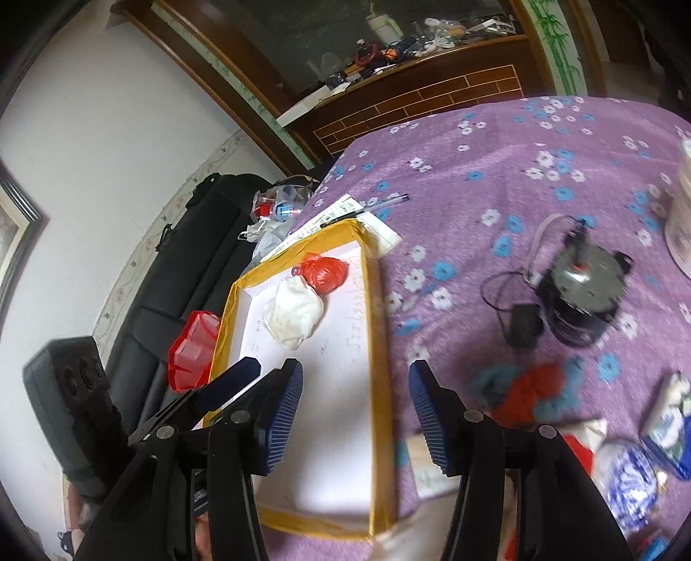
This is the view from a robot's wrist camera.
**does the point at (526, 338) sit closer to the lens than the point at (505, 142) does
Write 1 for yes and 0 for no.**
1

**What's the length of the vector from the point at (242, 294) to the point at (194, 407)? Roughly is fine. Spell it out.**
twenty-six centimetres

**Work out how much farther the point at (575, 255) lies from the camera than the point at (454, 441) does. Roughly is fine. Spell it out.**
six centimetres

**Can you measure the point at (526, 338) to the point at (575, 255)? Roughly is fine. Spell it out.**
seven centimetres

